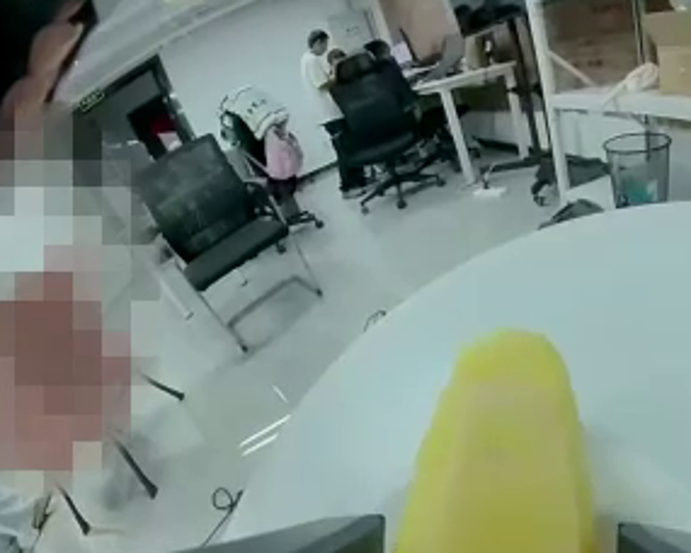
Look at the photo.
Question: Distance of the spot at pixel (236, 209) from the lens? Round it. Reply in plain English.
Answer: 2.0 meters or so.

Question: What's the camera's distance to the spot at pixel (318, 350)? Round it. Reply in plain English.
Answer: The spot at pixel (318, 350) sits about 1.6 meters away.

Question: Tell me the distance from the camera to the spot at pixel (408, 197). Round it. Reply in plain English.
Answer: Somewhere near 2.7 meters.

